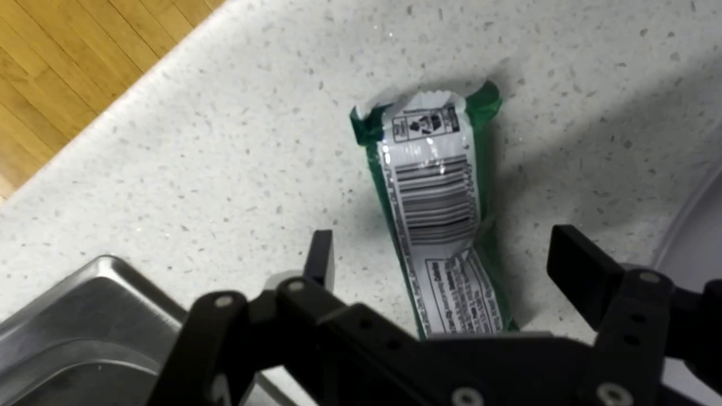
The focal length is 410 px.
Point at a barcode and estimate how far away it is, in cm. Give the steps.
Position in the image: (435, 184)
Opposite edges: (431, 161), (445, 243)
Size in the image = sqrt((445 - 431)^2 + (243 - 161)^2) = 83 px
True size ≈ 3.1 cm
Distance = focal length * true size / size in the image = 410 * 3.1 / 83 = 15.3 cm
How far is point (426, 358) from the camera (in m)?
0.079
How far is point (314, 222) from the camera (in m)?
0.181
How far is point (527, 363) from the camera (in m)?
0.085
